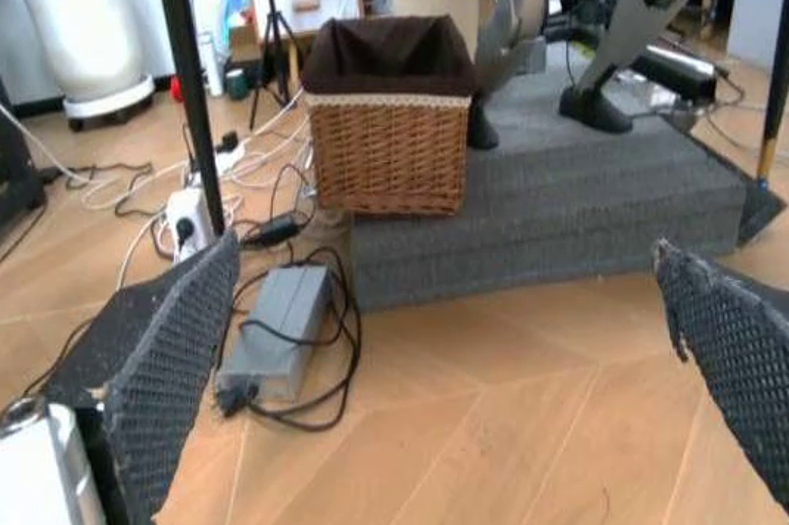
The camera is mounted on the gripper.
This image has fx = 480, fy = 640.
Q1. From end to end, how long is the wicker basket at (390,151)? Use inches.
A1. 11.0 inches

